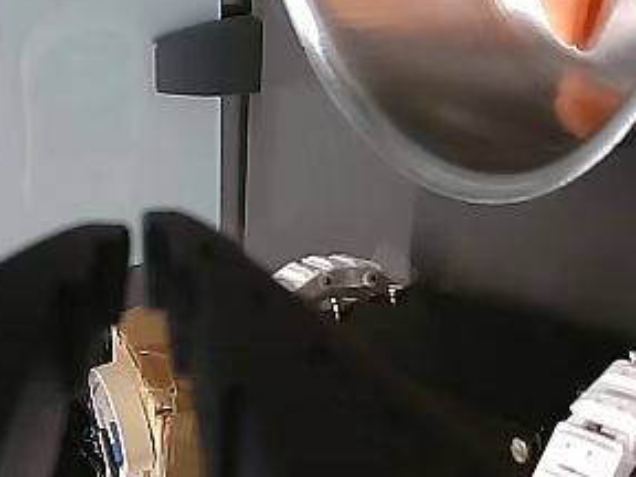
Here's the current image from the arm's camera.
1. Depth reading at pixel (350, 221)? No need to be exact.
It's 0.54 m away.
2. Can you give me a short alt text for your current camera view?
Robot gripper near a shiny metal container with something orange inside
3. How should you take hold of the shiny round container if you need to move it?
Grip it firmly by the rim and keep it level so that nothing inside slides out.
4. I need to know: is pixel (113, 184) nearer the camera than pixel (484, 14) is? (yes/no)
No
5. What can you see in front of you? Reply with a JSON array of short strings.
["shiny metal bowl or pan", "orange pointed object", "roll of tape", "brown cardboard-like item", "silver-white mechanical parts", "dark gripper fingers"]
